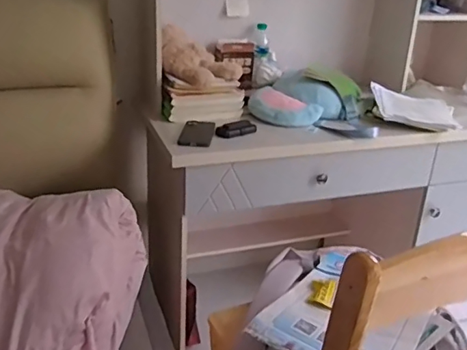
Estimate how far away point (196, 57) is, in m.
1.29
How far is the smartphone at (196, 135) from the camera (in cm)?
123.8
